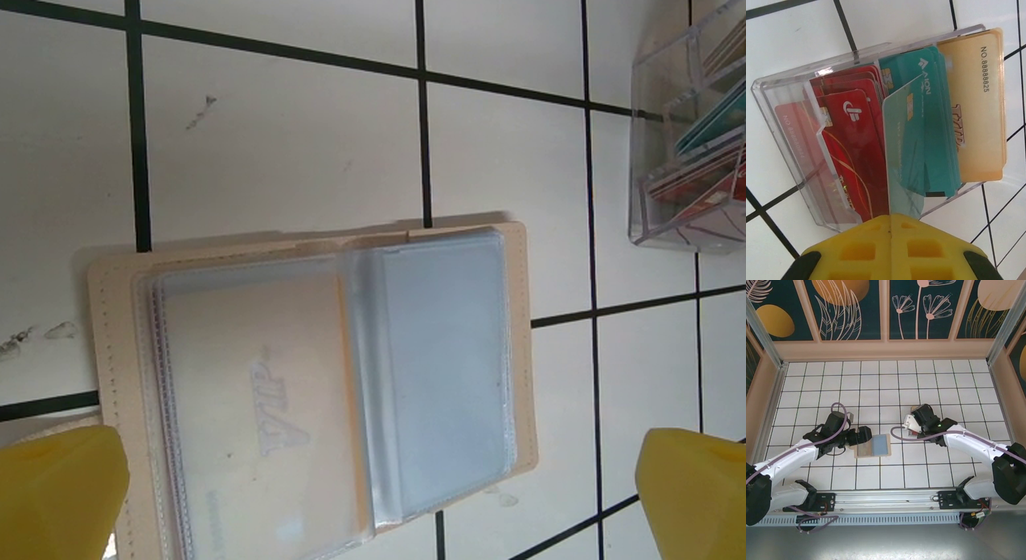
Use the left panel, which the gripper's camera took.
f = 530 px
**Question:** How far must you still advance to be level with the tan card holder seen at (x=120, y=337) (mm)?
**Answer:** approximately 45 millimeters

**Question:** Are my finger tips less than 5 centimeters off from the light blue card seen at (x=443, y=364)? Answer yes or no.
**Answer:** no

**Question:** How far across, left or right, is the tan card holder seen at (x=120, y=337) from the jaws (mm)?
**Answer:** 69 millimeters to the left

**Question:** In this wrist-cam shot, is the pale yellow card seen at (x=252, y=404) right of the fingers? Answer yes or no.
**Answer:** no

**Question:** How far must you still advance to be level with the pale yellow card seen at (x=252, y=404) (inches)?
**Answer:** approximately 2.0 inches

